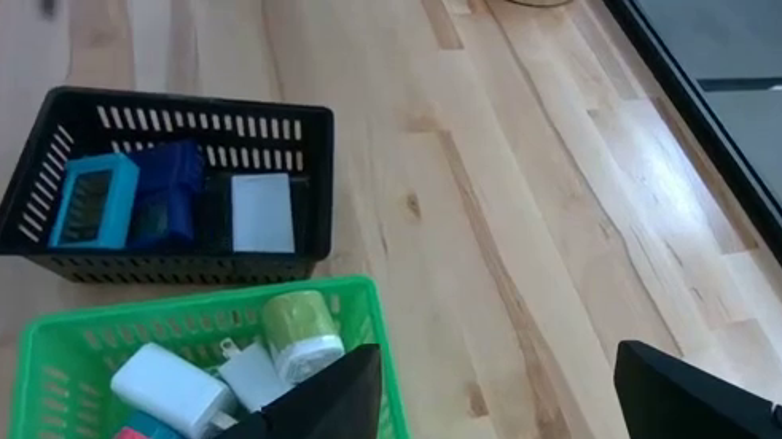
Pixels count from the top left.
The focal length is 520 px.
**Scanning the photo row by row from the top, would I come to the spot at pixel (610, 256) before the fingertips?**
yes

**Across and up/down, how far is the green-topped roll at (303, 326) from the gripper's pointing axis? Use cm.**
left 8.4, down 4.7

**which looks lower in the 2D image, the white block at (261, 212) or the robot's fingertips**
the robot's fingertips

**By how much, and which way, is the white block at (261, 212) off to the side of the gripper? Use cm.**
left 13.4

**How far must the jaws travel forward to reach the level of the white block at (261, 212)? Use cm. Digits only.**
21.7

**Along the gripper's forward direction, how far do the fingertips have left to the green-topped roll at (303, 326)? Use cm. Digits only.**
12.1

